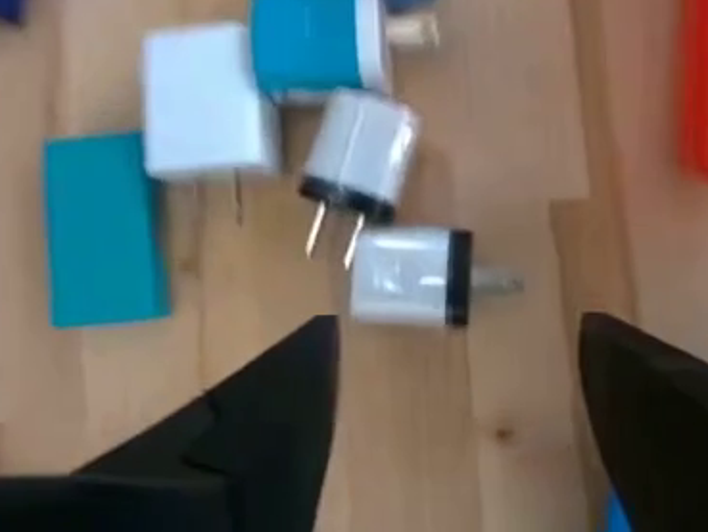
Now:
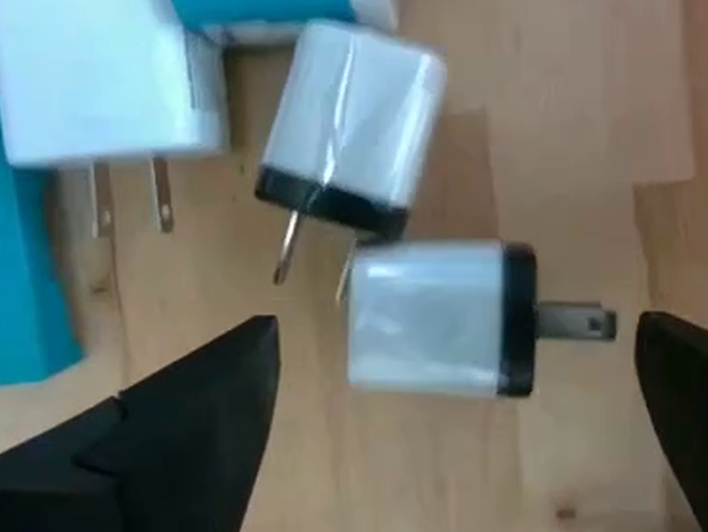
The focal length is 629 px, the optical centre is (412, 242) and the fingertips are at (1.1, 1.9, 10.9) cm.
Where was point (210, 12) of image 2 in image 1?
[276, 83]
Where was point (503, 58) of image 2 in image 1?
[462, 114]
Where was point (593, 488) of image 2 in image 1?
[523, 413]
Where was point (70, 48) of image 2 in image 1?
[192, 103]
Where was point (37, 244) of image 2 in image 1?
[154, 229]
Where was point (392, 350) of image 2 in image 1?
[379, 295]
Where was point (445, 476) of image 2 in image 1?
[416, 395]
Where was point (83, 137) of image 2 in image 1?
[195, 156]
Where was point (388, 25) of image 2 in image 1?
[385, 92]
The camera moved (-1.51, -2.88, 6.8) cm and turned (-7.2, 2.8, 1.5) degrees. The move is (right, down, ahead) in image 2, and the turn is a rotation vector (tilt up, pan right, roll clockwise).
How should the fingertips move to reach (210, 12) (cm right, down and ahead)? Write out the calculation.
Match in image 1: (276, 83)
Lens distortion: small
With the camera's turn undone = (276, 83) rotated by (7.2, -2.8, -1.5) degrees = (232, -3)
Disparity in x = 232 − 210 = 22 px
Pixels from centre = 232 − 412 = -180 px
Depth = (focal length × move right − pixels from centre × move ahead) / disparity = (629 × (-1.51) − (-180) × 6.8) / 22 = (-949.79 − (-1224)) / 22 = 274.21 / 22 = 12.5 cm
Right of the camera = (x − centre x) × depth / focal length = (210 − 412) × 12.5 / 629 = -4.0 cm
Down from the camera = (y − centre y) × depth / focal length = (12 − 242) × 12.5 / 629 = -4.6 cm
From the fingertips = (right, down, depth) − fingertips = (-4.0, -4.6, 12.5) − (1.1, 1.9, 10.9) = (-5.1, -6.5, 1.6) cm
Is that point where the fingertips would close? no
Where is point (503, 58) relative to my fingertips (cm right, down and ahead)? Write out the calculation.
Match in image 1: (462, 114)
Lens distortion: small
With the camera's turn undone = (462, 114) rotated by (7.2, -2.8, -1.5) degrees = (428, 29)
Disparity in x = 428 − 503 = -75 px
Pixels from centre = 428 − 412 = 16 px
Depth = (focal length × move right − pixels from centre × move ahead) / disparity = (629 × (-1.51) − 16 × 6.8) / (-75) = (-949.79 − 108.8) / (-75) = -1058.59 / (-75) = 14.1 cm
Right of the camera = (x − centre x) × depth / focal length = (503 − 412) × 14.1 / 629 = 2.0 cm
Down from the camera = (y − centre y) × depth / focal length = (58 − 242) × 14.1 / 629 = -4.1 cm
From the fingertips = (right, down, depth) − fingertips = (2.0, -4.1, 14.1) − (1.1, 1.9, 10.9) = (0.9, -6.0, 3.2) cm
Is that point where the fingertips would close? no
